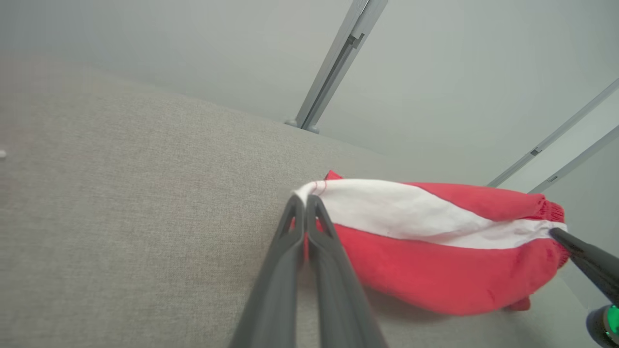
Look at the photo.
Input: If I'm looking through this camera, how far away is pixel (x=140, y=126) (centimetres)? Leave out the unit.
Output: 21.4
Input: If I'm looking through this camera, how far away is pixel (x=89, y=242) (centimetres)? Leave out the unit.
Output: 12.8
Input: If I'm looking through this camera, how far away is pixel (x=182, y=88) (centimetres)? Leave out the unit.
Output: 53.0
